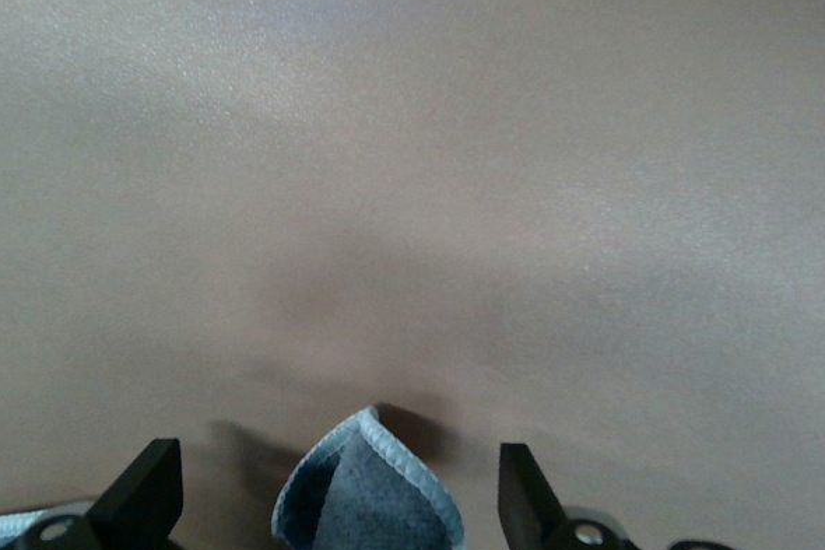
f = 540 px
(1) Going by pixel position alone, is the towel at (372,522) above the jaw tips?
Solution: No.
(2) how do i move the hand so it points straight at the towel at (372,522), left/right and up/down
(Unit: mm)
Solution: Right 8 mm; down 2 mm.
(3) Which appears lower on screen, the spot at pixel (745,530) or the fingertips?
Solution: The spot at pixel (745,530).
